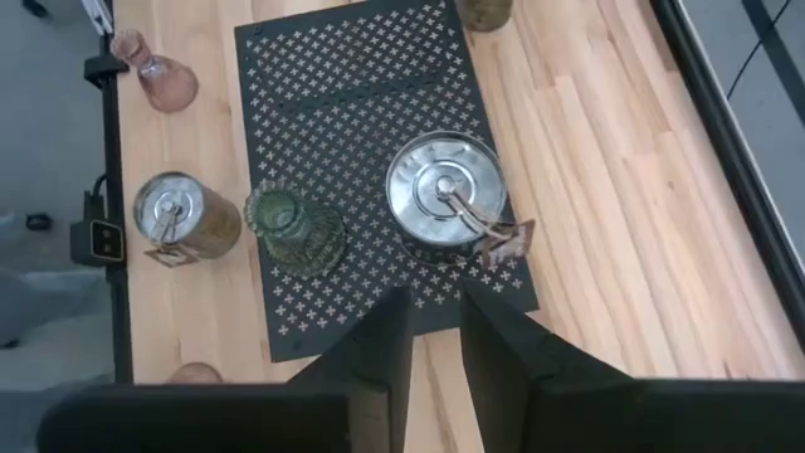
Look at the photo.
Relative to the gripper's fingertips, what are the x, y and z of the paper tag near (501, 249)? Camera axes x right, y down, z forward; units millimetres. (56, -5, 154)
